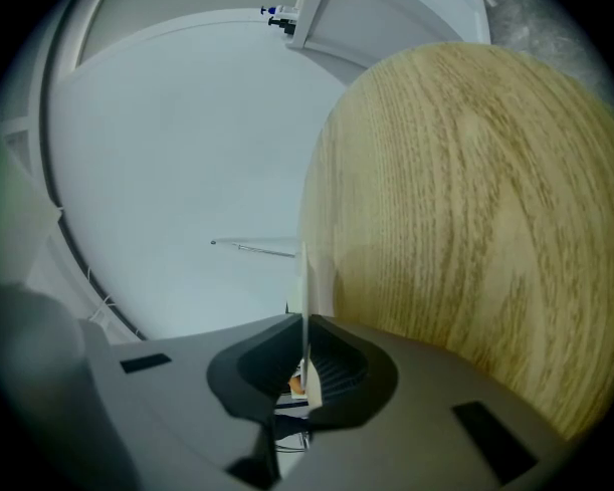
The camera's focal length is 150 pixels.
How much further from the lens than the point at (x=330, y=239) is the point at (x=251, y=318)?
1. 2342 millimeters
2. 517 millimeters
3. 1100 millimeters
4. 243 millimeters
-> 3.
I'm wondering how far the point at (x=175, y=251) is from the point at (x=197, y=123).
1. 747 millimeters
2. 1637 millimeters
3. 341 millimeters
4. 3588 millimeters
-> 1.
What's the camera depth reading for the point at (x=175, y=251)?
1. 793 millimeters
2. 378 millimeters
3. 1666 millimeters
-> 1.
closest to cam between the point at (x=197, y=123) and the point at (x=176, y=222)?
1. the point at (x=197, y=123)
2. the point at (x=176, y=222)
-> 1.
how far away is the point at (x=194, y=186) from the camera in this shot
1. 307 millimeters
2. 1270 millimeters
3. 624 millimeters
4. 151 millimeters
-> 3.
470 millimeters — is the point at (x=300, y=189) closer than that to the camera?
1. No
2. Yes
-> 1.
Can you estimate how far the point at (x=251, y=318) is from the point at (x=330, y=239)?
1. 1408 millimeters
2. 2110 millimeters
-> 1.
